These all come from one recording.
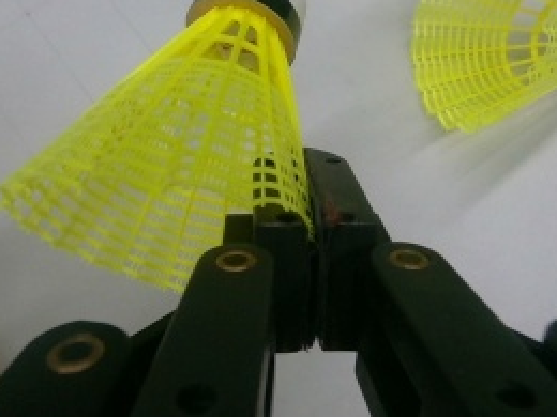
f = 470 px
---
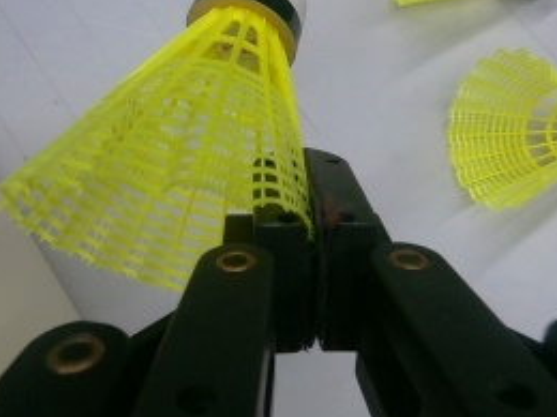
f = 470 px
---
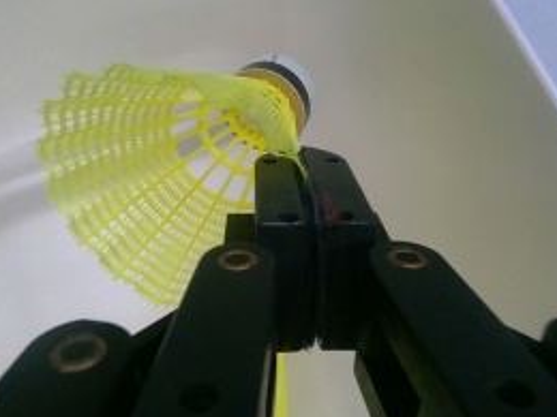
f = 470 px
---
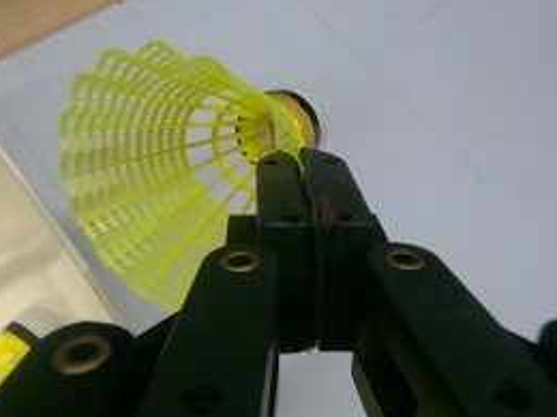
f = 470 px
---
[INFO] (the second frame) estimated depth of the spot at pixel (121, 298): 20.7 centimeters.
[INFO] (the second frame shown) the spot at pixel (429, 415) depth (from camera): 5.7 centimeters.
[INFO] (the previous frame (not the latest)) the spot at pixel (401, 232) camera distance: 23.5 centimeters.
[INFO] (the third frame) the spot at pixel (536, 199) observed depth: 24.9 centimeters.
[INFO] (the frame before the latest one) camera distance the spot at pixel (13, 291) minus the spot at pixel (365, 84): -5.2 centimeters.
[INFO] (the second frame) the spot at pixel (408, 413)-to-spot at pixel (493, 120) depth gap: 14.8 centimeters.
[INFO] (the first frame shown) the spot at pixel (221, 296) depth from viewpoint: 6.6 centimeters.
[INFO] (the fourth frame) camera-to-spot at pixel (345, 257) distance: 8.8 centimeters.
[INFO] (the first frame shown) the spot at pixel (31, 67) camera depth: 18.3 centimeters.
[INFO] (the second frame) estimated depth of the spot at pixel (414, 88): 23.1 centimeters.
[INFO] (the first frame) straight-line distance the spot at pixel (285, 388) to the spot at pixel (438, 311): 10.5 centimeters.
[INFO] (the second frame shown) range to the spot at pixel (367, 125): 22.6 centimeters.
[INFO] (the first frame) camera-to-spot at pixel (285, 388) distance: 15.5 centimeters.
